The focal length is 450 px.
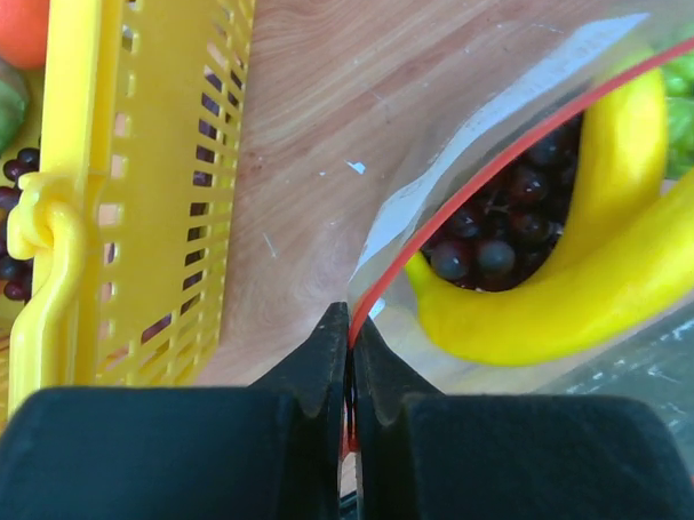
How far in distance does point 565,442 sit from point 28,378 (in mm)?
141

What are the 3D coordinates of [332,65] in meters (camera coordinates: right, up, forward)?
(-0.011, 0.151, 0.346)

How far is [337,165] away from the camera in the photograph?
13.86 inches

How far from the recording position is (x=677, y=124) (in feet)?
0.57

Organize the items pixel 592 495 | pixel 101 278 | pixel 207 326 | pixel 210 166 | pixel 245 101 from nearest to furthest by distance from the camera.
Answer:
pixel 592 495
pixel 101 278
pixel 210 166
pixel 207 326
pixel 245 101

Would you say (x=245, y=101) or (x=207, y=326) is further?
(x=245, y=101)

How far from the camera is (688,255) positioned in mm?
144

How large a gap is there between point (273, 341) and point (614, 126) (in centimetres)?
28.5

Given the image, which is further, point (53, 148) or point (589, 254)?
point (589, 254)

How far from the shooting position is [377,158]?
13.74 inches

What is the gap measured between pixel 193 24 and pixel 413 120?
17.8 cm

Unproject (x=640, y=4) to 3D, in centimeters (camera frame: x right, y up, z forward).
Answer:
(21.5, 18.8, 32.2)

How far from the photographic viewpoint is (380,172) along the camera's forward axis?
0.35 meters

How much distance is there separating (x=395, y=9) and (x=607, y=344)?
308 mm

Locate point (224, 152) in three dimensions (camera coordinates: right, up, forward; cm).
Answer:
(-8.4, 7.4, 30.6)

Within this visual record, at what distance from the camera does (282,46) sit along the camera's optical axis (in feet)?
1.14

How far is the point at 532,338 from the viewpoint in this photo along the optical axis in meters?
0.17

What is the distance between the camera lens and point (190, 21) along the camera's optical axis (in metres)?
0.22

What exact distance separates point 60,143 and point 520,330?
6.65 inches

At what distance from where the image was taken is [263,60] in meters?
0.35

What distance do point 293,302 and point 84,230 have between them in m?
0.25

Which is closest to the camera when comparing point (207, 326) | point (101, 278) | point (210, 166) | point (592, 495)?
point (592, 495)

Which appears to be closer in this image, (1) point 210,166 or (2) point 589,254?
(2) point 589,254
